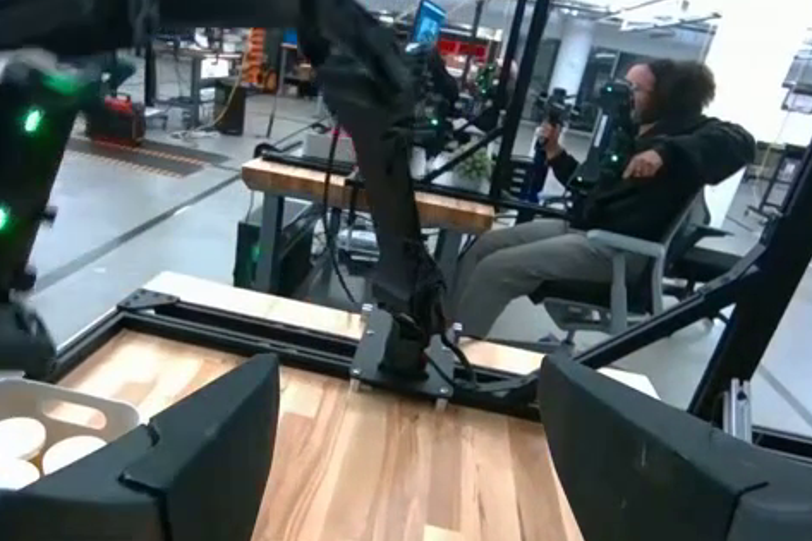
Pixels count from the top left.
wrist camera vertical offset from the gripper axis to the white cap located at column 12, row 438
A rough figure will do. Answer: It's 196 millimeters down.
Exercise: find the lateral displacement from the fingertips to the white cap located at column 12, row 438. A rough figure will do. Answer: Roughly 282 millimeters left.
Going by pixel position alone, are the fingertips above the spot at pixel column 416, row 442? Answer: Yes.
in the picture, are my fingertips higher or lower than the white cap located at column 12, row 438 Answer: In the picture, the fingertips appear higher than the white cap located at column 12, row 438.
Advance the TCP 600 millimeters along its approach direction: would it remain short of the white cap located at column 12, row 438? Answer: No
